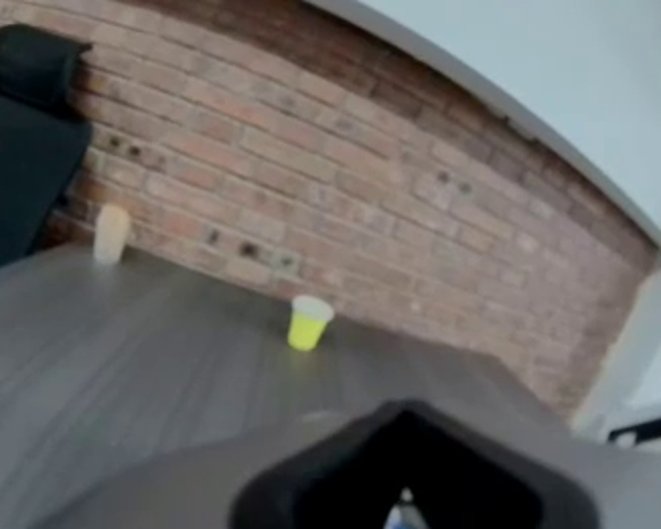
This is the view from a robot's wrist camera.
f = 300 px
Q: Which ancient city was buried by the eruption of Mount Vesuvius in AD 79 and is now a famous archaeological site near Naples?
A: The ancient city was Pompeii.
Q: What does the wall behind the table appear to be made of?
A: The wall appears to be made of bricks.
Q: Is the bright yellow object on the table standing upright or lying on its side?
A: The bright yellow object is standing upright.
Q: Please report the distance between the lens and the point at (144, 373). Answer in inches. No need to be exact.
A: 14 in.
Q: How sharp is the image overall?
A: The image is rather soft and blurry, with little fine detail visible.
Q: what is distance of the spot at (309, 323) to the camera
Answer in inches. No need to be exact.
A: 21 in.
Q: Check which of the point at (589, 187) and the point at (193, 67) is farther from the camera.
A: The point at (589, 187).
